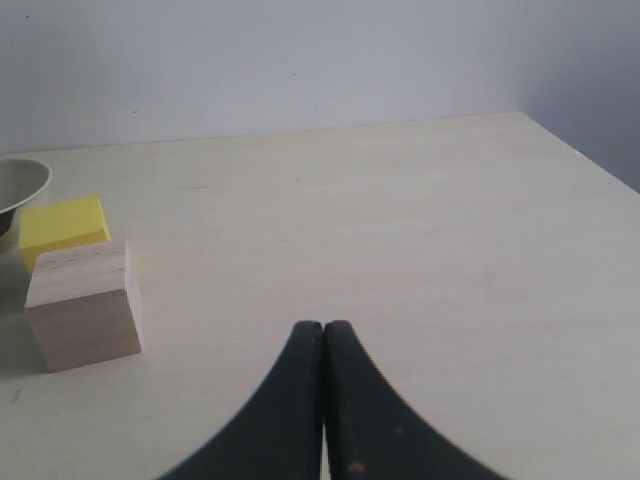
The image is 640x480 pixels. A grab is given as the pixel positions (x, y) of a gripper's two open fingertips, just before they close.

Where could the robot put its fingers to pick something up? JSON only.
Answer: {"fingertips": [[22, 329], [154, 279]]}

